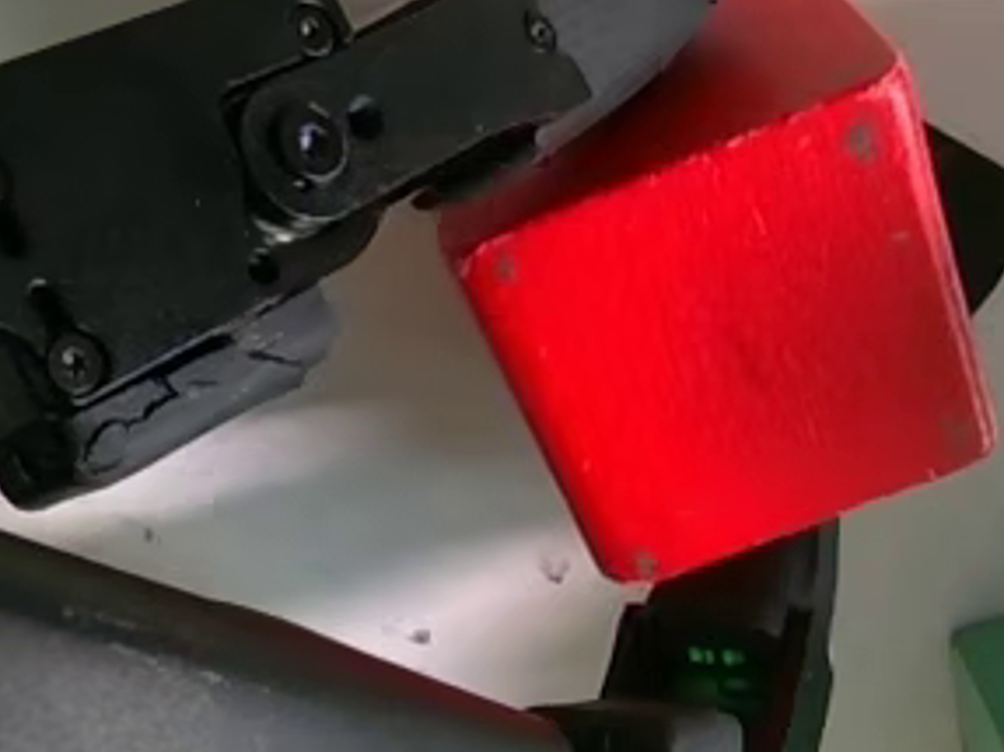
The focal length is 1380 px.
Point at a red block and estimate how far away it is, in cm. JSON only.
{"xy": [722, 306], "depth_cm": 13.2}
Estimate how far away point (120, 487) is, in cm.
20.0
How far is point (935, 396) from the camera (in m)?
0.14
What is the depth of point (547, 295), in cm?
13.1
